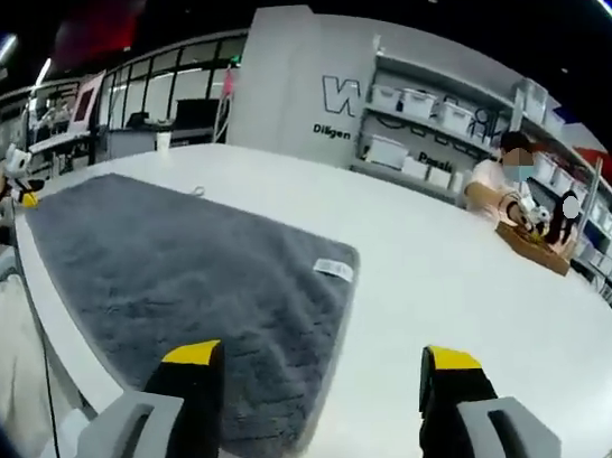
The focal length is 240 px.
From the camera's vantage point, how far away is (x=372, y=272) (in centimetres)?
32.4

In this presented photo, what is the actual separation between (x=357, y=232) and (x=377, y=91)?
212.1cm

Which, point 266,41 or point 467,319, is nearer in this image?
point 467,319

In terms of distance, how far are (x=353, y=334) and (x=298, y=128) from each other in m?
2.911

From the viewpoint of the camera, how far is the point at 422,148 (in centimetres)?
242.8

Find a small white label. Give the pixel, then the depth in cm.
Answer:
(333,269), 30.4 cm

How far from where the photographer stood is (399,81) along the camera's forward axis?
2190 millimetres

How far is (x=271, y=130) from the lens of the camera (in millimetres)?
2751

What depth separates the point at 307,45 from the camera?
227.0cm

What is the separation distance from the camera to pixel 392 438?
11.3 centimetres

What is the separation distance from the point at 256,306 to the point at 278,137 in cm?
283.6

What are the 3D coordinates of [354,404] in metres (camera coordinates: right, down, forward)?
(0.036, 0.134, 0.141)

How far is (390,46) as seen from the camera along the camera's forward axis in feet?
6.852

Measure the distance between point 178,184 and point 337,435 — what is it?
1.929ft

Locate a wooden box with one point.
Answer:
[538,246]

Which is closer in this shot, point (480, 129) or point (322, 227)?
point (322, 227)

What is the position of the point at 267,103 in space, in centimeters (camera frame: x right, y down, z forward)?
(-49.1, -156.0, 262.5)

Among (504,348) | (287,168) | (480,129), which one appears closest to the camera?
(504,348)

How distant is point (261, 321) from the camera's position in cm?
20.1
